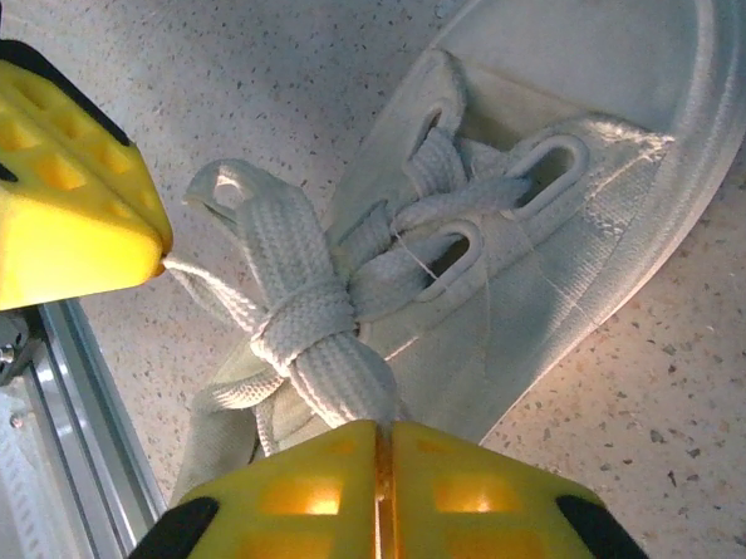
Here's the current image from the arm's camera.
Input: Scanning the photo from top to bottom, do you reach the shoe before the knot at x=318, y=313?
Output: yes
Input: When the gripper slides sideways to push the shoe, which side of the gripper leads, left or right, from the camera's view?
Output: right
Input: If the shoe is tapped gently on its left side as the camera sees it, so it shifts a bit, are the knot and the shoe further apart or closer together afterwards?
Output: further apart
